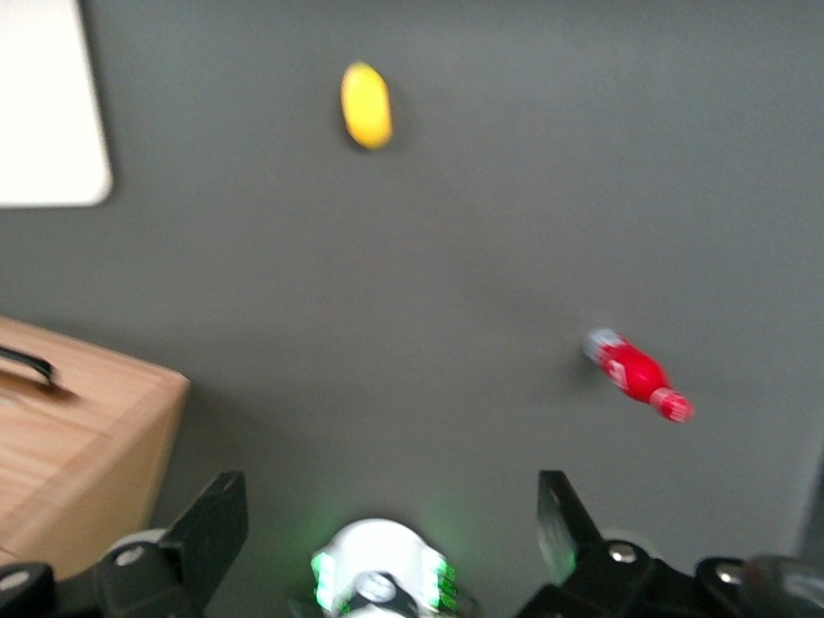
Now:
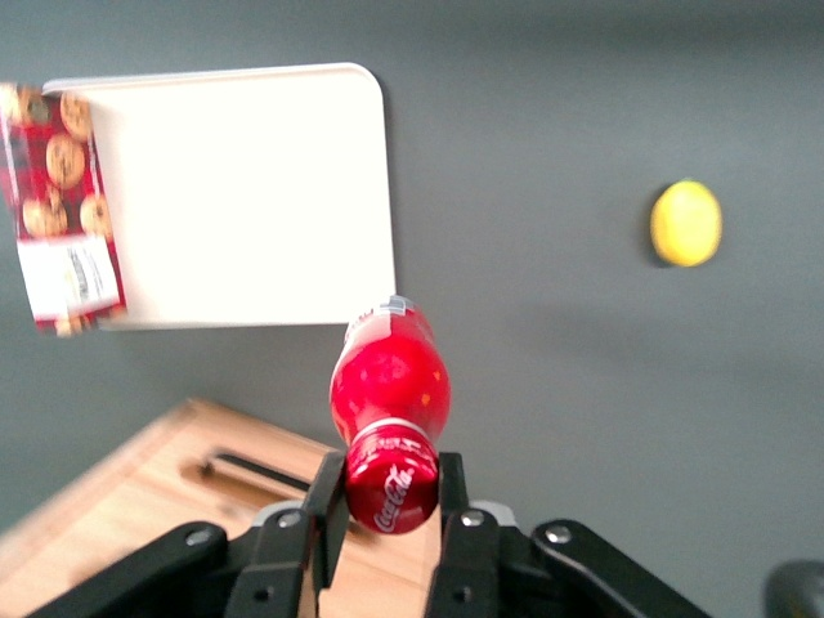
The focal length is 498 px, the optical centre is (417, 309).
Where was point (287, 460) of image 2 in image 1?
[1, 338]
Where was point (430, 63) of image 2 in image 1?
out of view
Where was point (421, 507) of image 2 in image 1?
moved
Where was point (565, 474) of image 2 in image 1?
[293, 355]
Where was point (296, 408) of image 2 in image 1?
[23, 294]
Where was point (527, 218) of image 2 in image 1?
[230, 103]
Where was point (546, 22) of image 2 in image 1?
out of view
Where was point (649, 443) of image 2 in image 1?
[366, 323]
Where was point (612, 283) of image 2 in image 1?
[315, 169]
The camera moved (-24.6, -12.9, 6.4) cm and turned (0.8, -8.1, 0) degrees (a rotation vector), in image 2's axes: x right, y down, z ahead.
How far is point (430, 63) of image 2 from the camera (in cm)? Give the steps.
In image 1: out of view, so can't triangulate
Estimated depth ≈ 49.1 cm
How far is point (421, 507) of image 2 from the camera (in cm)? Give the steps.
In image 1: it moved, so can't triangulate
Estimated depth ≈ 13.4 cm
